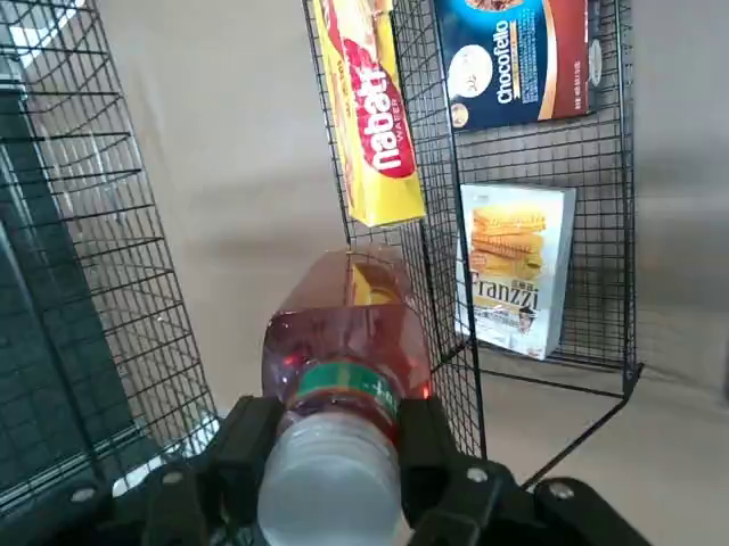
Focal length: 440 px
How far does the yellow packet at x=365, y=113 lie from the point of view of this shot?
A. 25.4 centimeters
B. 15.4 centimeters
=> A
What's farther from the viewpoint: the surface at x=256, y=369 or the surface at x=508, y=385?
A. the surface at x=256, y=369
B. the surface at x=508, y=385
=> A
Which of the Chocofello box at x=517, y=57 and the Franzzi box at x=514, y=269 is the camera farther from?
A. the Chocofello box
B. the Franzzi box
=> B
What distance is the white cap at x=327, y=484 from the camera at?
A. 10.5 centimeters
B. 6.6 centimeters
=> A
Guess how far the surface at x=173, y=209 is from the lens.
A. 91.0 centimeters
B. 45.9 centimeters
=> A
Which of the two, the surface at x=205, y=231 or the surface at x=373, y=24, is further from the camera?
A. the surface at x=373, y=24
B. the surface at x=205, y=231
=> B
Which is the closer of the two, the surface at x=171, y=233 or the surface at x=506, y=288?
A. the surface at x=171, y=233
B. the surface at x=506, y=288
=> B
